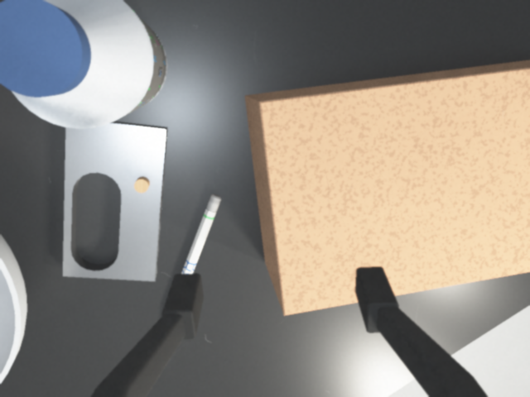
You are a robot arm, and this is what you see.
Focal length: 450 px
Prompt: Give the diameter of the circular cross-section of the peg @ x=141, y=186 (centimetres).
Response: about 0.9 cm

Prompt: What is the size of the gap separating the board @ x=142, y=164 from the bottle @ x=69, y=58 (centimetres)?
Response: about 0.8 cm

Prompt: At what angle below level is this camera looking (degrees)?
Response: about 73°

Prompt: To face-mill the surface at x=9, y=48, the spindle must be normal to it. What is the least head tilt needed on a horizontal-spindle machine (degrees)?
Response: about 90°

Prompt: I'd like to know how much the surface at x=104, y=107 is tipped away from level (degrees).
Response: about 62°

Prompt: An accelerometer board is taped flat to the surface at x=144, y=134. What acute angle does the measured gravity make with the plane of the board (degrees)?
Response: about 90°

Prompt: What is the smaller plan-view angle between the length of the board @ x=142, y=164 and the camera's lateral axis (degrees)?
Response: about 83°

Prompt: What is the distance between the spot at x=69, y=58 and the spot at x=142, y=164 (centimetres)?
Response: about 16.8 cm

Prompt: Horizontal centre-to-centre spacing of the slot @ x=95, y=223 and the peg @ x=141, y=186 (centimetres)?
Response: about 4.4 cm

